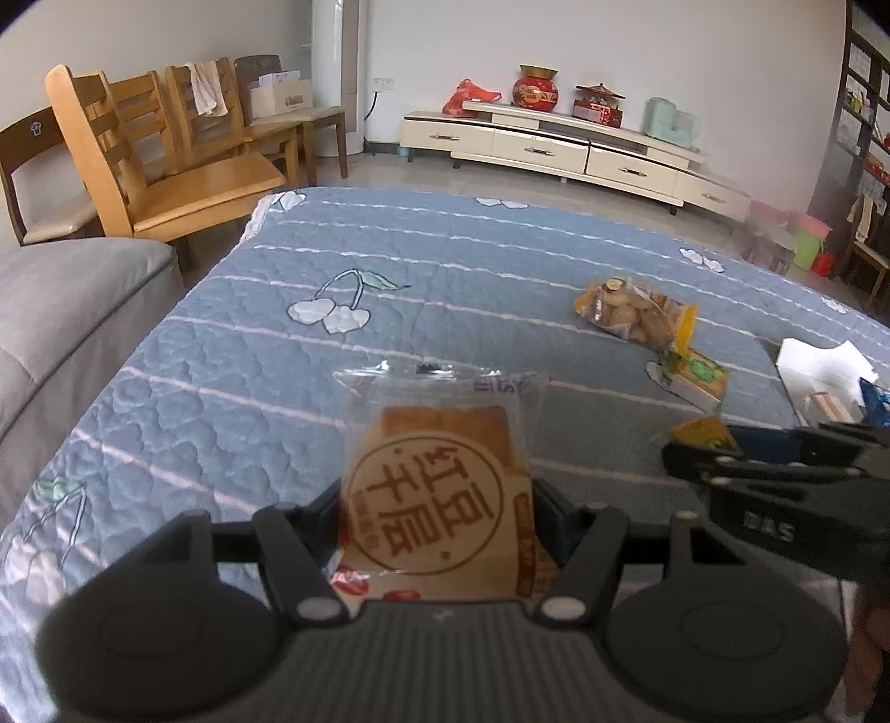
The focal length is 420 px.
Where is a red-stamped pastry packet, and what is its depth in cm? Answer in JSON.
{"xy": [437, 490], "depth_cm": 10.9}
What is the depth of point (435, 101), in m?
2.150
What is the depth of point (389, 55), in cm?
195.3
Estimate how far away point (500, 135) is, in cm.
204.8
